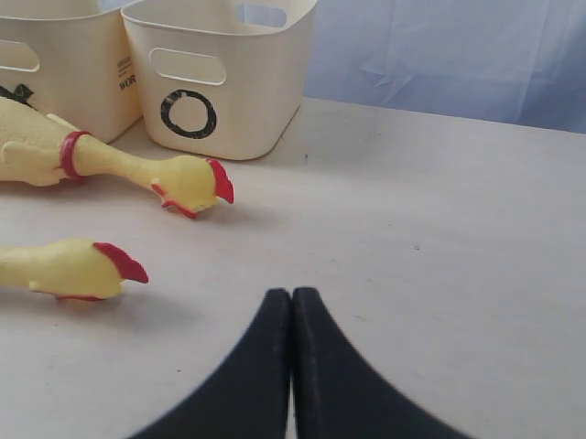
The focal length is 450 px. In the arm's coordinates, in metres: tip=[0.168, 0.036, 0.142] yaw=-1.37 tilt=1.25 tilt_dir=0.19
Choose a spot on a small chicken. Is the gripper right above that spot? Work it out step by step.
Small chicken: at (78, 269)
Going straight down, the gripper lands: below the image
Error right in the image ≈ -0.132 m
Error up in the image ≈ 0.130 m
Image right, in the arm's axes = (cos(yaw), sin(yaw)) = (cos(-1.37), sin(-1.37)) = (0.199, -0.980)
Image up, in the arm's axes = (-sin(yaw), cos(yaw)) = (0.980, 0.199)
Move = error right × image right + error up × image up = -0.132 × (0.199, -0.980) + 0.130 × (0.980, 0.199) = (0.101, 0.155) m
Goal = tip + move = (0.168, 0.036) + (0.101, 0.155) = (0.269, 0.191) m
Distance to move = √(0.101² + 0.155²) = 0.185 m
Lined up (within 0.02 m)? 0.185 ≥ 0.02, so no
